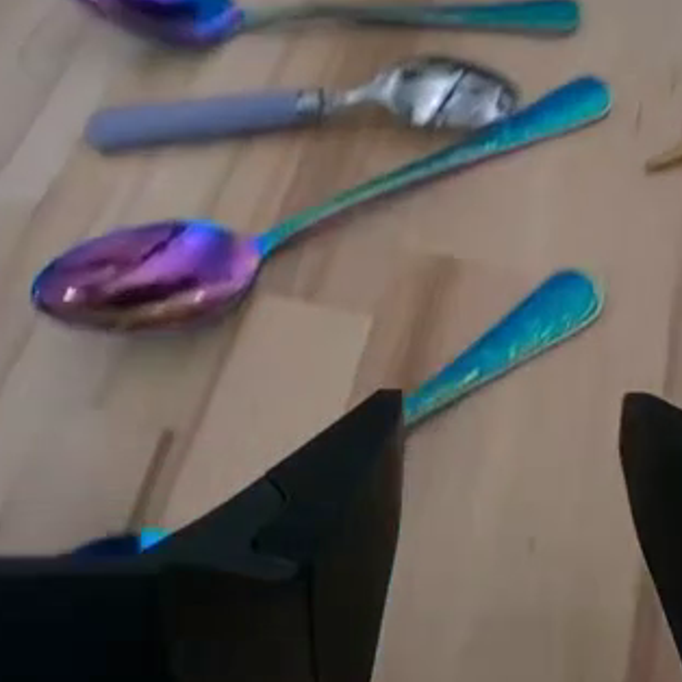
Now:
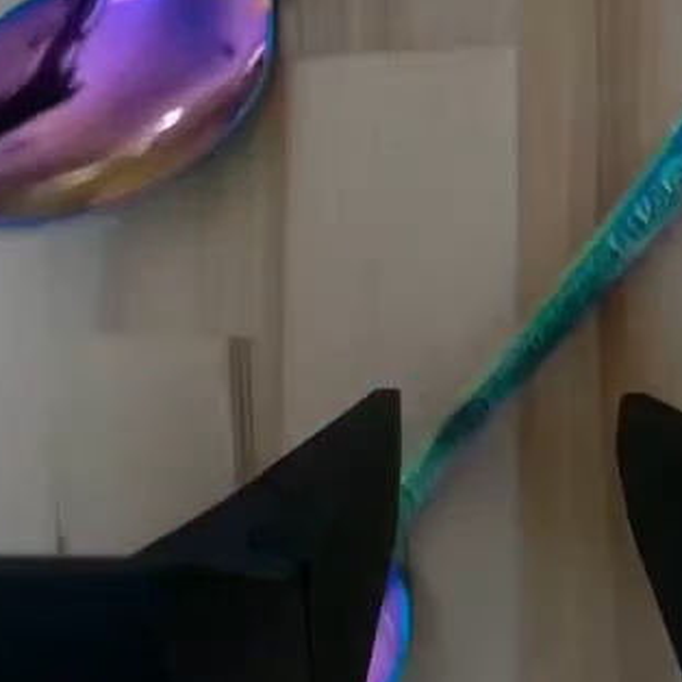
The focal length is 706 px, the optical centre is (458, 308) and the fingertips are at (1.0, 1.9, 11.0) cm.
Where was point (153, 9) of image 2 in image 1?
[200, 247]
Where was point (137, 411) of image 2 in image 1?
[85, 466]
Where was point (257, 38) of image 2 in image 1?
[246, 275]
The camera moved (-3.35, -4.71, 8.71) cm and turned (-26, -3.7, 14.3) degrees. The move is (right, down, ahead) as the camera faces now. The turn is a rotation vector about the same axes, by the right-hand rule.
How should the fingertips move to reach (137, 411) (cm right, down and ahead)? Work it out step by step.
Match in image 1: (85, 466)
Lens distortion: small
Corrected for the turn = (85, 466) rotated by (26, 3.7, -14.3) degrees = (158, 222)
Disparity in y = 222 - 411 = -189 px
Pixels from centre = 222 - 308 = -86 px
Depth = (focal length × move down - pixels from centre × move ahead) / disparity = (706 × (-4.71) - (-86) × 8.71) / (-189) = (-3325.26 - (-749.06)) / (-189) = -2576.2 / (-189) = 13.6 cm
Right of the camera = (x - centre x) × depth / focal length = (137 - 458) × 13.6 / 706 = -6.2 cm
Down from the camera = (y - centre y) × depth / focal length = (411 - 308) × 13.6 / 706 = 2.0 cm
Offset = (right, down, depth) - fingertips = (-6.2, 2.0, 13.6) - (1.0, 1.9, 11.0) = (-7.2, 0.1, 2.6) cm
Would the fingertips close on that exact spot? no
